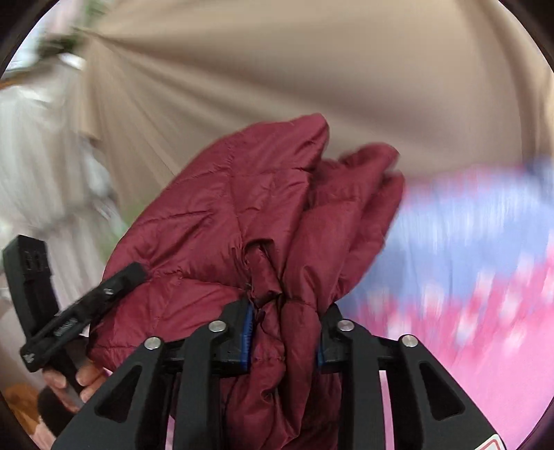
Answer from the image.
Looking at this photo, would you say the spot at (376, 113) is nearer to the camera than the spot at (162, 120)? Answer yes or no.
yes

Could you estimate how far the spot at (412, 135) is from the camera?
36.2 centimetres

What depth would a depth sensor at the camera report for the spot at (289, 106)?
39.2 centimetres

Camera-to-spot at (118, 126) range?
50.4 centimetres

The spot at (412, 236) is less than 20 centimetres from camera, true? Answer yes or no.
no

the depth at the spot at (417, 245)?
32.7 centimetres

